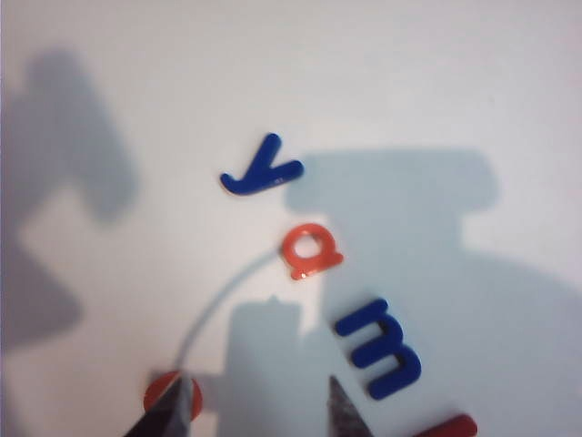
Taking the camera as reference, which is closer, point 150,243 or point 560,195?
point 560,195

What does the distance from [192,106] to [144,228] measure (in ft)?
0.194

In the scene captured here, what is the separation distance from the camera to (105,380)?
0.184 m

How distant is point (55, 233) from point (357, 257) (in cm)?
14.0

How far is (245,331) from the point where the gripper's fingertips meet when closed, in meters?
0.083

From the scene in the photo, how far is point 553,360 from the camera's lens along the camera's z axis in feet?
0.520

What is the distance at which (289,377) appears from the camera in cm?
17.3

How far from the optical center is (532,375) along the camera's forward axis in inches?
6.27

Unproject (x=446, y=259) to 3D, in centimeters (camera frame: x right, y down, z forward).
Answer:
(6.1, 1.7, 16.7)

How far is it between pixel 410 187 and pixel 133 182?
0.406 feet

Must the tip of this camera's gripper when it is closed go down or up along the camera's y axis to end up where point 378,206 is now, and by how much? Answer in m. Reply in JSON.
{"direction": "up", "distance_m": 0.042}

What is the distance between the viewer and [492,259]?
16.5cm

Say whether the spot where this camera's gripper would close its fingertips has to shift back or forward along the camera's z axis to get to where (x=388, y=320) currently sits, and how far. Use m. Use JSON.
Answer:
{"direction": "forward", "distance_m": 0.069}

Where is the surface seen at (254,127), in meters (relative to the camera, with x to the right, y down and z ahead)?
(-0.019, -0.040, 0.184)

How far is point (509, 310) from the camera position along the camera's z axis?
0.162 meters

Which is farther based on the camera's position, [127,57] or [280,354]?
[127,57]

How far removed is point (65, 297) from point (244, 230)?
89mm

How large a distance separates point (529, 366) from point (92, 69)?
0.753ft

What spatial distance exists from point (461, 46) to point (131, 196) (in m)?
0.158

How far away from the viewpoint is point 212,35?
190 mm

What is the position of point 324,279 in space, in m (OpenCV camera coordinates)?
(0.012, 0.026, 0.174)

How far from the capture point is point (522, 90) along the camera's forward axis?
6.61 inches

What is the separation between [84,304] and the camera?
0.620 feet

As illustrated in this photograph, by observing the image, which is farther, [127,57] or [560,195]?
[127,57]

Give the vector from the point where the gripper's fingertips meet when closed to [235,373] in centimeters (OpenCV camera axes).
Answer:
(-1.7, 2.9, 8.0)
